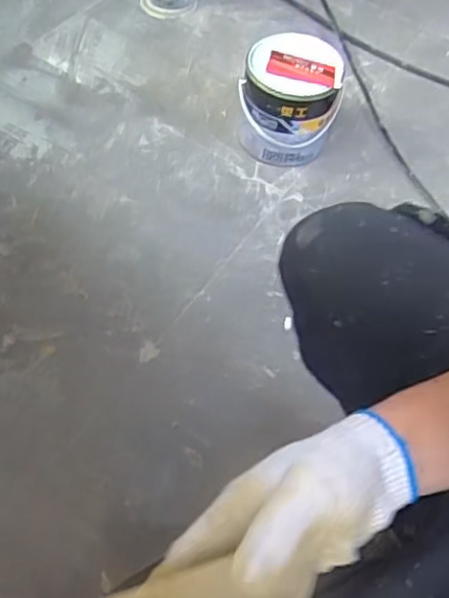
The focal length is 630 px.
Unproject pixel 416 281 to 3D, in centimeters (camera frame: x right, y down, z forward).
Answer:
(16.4, -1.6, 54.4)

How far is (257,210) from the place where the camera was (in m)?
1.04

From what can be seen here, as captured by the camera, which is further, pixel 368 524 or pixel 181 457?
pixel 181 457

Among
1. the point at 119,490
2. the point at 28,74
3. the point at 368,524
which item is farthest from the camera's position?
the point at 28,74

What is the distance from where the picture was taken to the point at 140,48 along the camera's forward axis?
1.26 metres

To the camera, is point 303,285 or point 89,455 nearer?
point 303,285

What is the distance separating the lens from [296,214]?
103.5 centimetres

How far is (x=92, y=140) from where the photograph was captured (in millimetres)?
1088

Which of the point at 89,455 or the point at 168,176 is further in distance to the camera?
the point at 168,176

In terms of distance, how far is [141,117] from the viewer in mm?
1143

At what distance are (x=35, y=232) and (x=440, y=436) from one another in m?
0.74

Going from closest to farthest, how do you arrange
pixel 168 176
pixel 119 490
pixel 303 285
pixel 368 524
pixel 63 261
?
pixel 368 524
pixel 303 285
pixel 119 490
pixel 63 261
pixel 168 176

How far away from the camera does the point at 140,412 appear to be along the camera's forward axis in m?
0.85

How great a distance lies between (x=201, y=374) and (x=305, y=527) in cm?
55.3

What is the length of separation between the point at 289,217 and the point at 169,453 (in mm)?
428

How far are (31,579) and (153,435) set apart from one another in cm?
21.5

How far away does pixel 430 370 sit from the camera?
1.758 feet

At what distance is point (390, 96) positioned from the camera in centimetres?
122.4

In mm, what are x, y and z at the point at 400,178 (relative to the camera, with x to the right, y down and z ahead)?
(303, -208, 1084)

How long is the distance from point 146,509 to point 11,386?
0.24 meters

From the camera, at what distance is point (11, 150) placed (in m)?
1.07

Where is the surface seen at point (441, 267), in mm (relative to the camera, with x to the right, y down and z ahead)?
(187, -28, 549)

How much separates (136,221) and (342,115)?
455mm
